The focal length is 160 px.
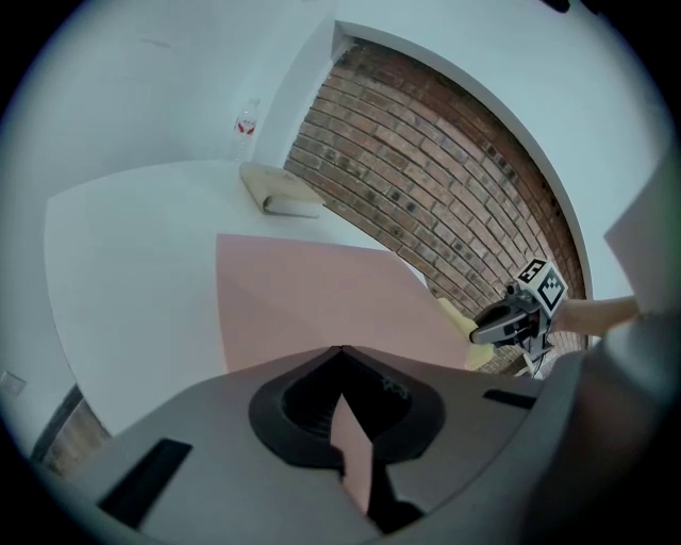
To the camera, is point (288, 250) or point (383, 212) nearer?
point (288, 250)

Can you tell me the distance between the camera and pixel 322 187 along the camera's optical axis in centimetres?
67.5

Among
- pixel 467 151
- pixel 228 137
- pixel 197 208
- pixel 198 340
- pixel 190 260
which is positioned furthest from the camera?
pixel 467 151

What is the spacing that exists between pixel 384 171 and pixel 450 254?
1.575ft

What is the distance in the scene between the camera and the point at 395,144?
0.52 metres

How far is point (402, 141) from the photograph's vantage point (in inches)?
19.99

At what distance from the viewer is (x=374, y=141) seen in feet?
1.75

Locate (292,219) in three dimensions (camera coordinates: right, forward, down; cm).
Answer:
(-10.6, 34.5, -11.2)

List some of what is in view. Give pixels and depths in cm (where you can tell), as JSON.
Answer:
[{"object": "brick wall", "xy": [426, 181], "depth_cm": 55.9}, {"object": "board", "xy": [309, 298], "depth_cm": 14.3}, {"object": "clear bottle", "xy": [246, 119]}]

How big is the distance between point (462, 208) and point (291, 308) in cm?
76.9

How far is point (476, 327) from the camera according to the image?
0.23m

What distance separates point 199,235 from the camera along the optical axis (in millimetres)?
185

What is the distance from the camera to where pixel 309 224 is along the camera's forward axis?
0.37m

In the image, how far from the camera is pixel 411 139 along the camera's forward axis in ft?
1.63

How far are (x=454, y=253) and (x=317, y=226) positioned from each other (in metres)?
0.66

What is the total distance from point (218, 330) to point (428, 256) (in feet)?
2.61

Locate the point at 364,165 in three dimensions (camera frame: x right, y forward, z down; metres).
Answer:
(0.102, 0.591, -0.429)

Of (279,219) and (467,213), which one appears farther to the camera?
(467,213)
